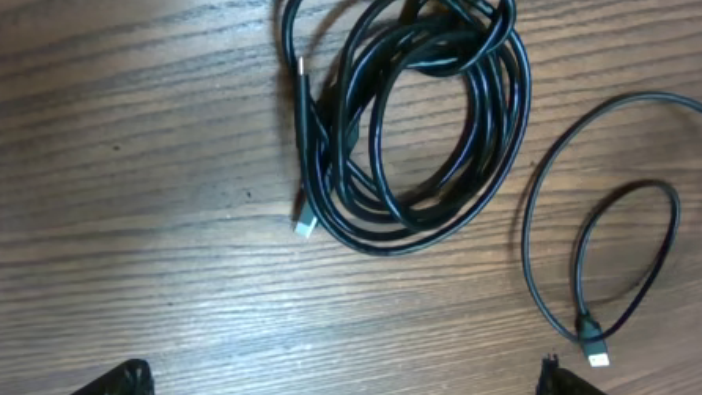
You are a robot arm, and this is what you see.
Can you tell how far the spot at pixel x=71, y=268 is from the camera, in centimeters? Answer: About 22.0 cm
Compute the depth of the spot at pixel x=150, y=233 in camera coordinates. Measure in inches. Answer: About 8.9 in
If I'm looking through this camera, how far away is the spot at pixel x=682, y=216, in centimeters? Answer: About 32.3 cm
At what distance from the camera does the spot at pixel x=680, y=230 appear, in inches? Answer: About 12.9 in
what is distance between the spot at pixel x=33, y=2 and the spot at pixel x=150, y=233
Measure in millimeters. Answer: About 99 mm
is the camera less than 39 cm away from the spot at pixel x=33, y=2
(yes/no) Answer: Yes
